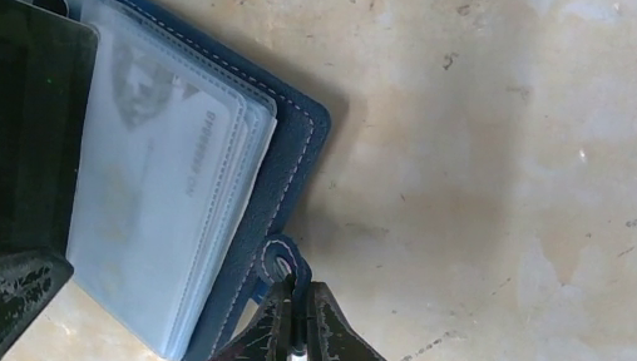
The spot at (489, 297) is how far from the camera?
5.6 inches
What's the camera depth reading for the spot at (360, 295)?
6.2 inches
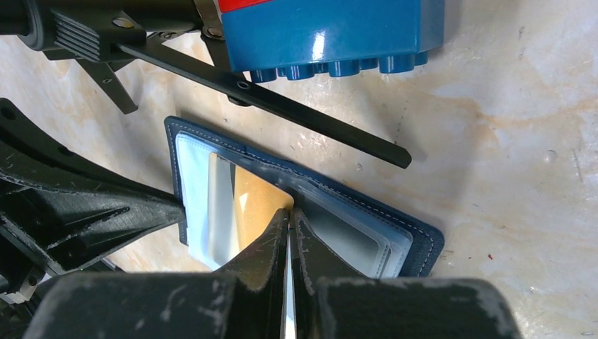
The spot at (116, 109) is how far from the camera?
8.9 inches
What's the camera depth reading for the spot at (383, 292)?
1.3 inches
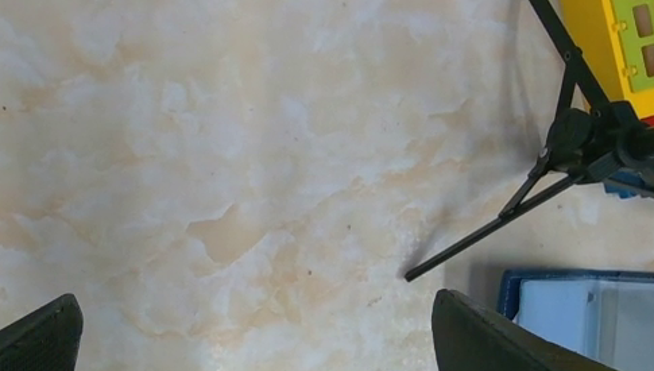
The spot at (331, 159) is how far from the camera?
13.0 inches
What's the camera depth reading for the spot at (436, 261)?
13.0 inches
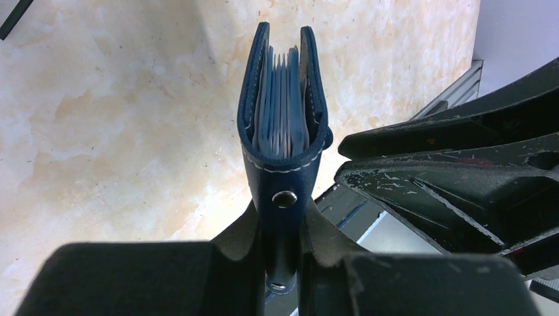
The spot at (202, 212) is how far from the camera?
8.8 inches
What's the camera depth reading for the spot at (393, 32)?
13.7 inches
